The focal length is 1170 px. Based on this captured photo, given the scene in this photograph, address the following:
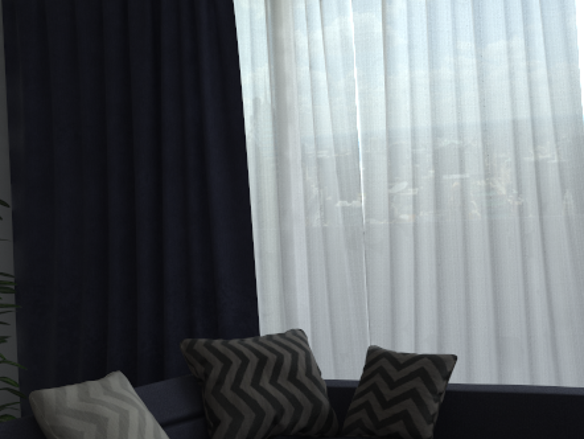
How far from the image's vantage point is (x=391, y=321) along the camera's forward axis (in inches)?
215

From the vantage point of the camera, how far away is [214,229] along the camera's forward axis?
5.91 m

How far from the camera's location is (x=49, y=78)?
6.54 m

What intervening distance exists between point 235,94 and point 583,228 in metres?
1.88

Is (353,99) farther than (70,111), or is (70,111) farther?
(70,111)

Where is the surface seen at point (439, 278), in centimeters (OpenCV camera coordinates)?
(67, 27, 534)

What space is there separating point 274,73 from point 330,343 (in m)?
1.35

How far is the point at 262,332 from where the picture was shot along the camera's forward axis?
591cm

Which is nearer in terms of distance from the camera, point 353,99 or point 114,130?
point 353,99

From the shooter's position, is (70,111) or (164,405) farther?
(70,111)

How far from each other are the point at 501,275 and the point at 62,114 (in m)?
2.64

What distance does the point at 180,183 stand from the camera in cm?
606

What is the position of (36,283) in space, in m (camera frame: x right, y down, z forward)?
(-1.42, 0.35, 6.58)

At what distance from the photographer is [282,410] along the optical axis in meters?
4.71

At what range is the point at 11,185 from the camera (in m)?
6.66

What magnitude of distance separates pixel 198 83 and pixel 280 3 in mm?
616

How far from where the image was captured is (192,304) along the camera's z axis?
602 centimetres

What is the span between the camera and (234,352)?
4774mm

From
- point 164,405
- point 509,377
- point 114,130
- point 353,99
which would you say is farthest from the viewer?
point 114,130

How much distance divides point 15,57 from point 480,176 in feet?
9.41

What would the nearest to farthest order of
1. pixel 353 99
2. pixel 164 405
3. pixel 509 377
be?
pixel 164 405, pixel 509 377, pixel 353 99

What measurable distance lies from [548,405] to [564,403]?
64 mm

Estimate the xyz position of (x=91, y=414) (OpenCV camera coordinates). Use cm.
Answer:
(-66, 64, 394)
